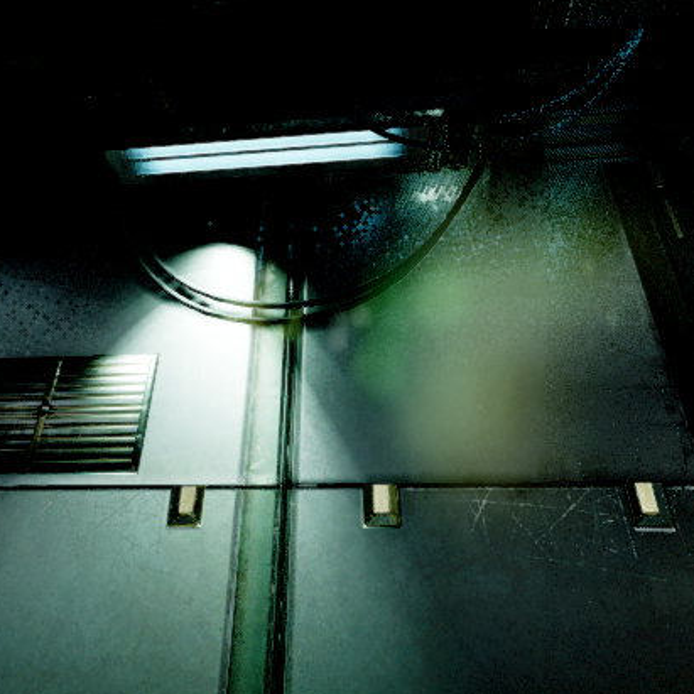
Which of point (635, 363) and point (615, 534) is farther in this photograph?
point (635, 363)

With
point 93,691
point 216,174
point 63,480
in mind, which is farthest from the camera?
point 216,174

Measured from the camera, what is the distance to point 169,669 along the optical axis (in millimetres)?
1961

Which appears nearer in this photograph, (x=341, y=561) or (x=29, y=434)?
(x=341, y=561)

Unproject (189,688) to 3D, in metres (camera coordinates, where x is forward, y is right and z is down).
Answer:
(1.93, -0.56, 1.20)

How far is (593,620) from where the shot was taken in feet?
6.47

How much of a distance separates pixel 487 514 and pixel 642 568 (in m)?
0.55

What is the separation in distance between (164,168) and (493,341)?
1909 millimetres

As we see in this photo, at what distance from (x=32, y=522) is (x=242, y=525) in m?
0.90

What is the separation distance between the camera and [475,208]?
285cm

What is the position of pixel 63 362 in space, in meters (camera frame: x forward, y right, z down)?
(2.55, -1.38, 0.07)

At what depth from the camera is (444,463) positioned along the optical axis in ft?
7.37

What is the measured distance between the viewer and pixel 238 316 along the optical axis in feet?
8.51

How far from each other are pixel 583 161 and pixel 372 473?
2015mm

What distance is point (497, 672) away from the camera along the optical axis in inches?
75.4

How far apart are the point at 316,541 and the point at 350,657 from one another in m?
0.40

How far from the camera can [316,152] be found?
9.04 feet

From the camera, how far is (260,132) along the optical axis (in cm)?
260

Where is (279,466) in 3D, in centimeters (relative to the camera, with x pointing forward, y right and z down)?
(228, -29, 50)

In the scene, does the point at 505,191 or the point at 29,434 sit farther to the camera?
the point at 505,191

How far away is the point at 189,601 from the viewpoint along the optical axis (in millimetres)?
2058

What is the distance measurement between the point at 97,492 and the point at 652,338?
2492mm

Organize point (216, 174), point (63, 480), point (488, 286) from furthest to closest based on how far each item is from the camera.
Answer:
point (216, 174) → point (488, 286) → point (63, 480)
